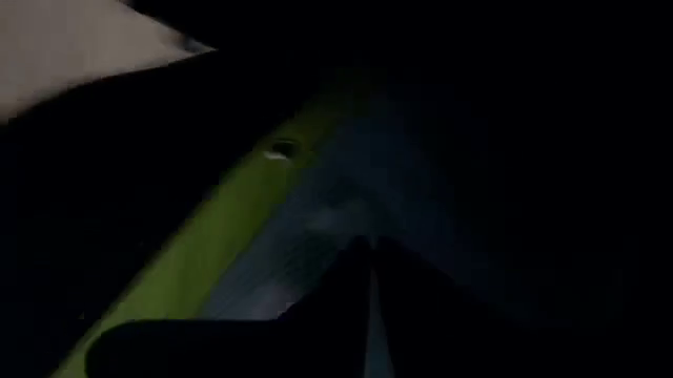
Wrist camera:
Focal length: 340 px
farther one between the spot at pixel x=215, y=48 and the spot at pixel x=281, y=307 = The spot at pixel x=215, y=48.
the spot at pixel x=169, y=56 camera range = 184 mm.
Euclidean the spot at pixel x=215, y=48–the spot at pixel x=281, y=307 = 139 mm.
